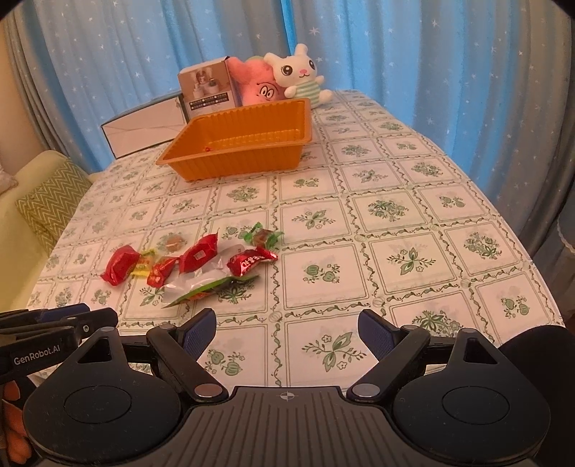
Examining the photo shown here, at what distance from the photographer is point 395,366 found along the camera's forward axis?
2.59 inches

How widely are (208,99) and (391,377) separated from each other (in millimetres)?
751

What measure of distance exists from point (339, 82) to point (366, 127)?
0.387 meters

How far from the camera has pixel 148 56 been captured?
0.758 meters

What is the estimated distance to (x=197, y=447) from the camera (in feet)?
0.125

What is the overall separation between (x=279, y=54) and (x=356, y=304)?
819 millimetres

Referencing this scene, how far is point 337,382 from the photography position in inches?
8.01

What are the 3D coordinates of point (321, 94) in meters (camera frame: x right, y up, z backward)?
(0.092, 0.406, -0.622)

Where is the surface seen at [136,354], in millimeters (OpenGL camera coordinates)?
(-53, -37, -79)

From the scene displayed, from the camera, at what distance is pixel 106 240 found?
403 mm

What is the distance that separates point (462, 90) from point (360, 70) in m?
0.375

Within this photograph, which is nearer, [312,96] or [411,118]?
[312,96]

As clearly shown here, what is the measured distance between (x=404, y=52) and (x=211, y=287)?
93.2cm

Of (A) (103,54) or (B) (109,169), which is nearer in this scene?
(B) (109,169)

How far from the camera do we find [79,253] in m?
0.394

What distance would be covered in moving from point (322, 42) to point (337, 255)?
2.465ft

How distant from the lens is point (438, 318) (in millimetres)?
223

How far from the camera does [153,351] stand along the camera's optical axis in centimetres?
7.6

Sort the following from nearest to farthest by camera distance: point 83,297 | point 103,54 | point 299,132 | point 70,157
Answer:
point 83,297, point 299,132, point 103,54, point 70,157

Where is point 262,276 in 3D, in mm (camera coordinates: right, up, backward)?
(-27, -31, -297)

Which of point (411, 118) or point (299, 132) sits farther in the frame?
point (411, 118)

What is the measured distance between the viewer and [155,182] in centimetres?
51.2

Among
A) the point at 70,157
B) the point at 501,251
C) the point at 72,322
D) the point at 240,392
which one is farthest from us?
the point at 70,157
